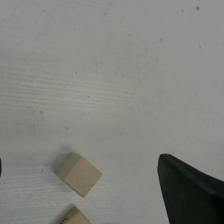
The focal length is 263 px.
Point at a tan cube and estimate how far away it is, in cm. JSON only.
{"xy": [79, 175], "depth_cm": 24.9}
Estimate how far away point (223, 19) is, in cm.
34.2
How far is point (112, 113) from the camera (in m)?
0.291
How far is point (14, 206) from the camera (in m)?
0.257
